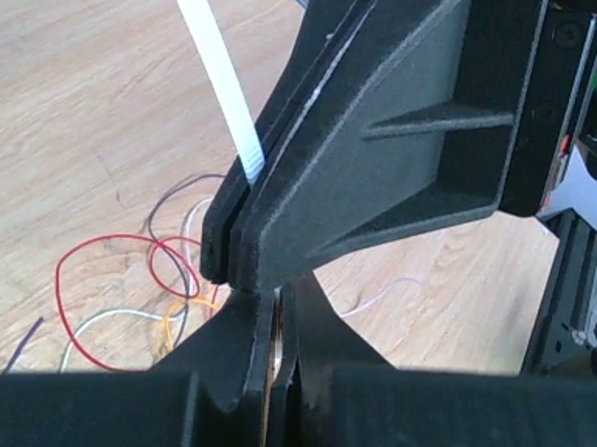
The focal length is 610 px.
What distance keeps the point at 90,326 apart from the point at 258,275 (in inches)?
13.12

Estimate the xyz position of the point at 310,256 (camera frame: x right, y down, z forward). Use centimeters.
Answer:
(0.2, 0.6, 11.9)

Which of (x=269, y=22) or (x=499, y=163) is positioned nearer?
(x=499, y=163)

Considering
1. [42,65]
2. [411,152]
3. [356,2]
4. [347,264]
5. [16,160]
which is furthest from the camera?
[347,264]

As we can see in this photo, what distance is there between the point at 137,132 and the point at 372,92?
0.439 m

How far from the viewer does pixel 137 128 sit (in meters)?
0.523

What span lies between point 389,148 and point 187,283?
0.359m

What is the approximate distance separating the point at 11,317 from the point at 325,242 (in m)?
0.328

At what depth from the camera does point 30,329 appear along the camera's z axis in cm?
38.5

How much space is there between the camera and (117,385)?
0.034 metres

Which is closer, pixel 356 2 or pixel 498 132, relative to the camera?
pixel 356 2

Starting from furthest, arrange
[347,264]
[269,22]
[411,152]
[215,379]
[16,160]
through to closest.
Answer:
1. [269,22]
2. [347,264]
3. [16,160]
4. [411,152]
5. [215,379]

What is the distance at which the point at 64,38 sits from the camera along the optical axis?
1.753 ft

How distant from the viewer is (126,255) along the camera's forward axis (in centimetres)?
45.1

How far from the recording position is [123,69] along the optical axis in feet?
1.810

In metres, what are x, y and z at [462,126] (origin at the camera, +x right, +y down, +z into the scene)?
(0.036, -0.022, 0.136)

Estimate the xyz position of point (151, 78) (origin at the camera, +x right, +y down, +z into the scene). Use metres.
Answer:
(-0.138, -0.136, 0.563)

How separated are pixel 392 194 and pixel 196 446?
10.4 centimetres

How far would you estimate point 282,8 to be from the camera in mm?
744

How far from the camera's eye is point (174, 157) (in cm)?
52.5

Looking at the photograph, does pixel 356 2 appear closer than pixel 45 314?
Yes

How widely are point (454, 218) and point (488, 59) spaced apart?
1.46 inches

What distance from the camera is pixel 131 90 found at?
1.778 feet
